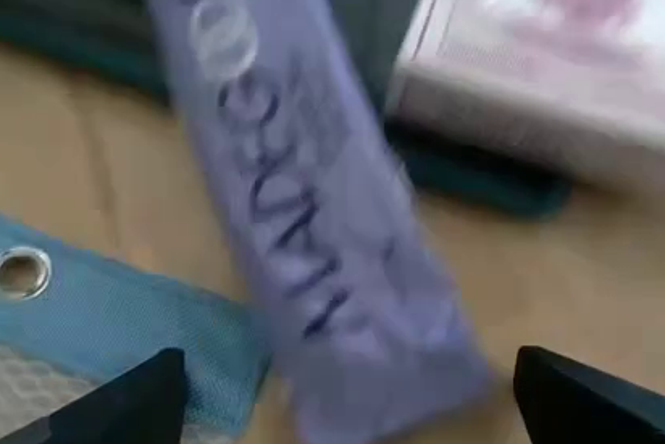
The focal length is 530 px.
If you listed the objects in the order a Hebrew reader scans a line, which comes last, the metal eyelet or the purple wrapped bar? Answer: the metal eyelet
If this photo were rotated 90 degrees counterclockwise, would the metal eyelet end up below or above the purple wrapped bar? Answer: below
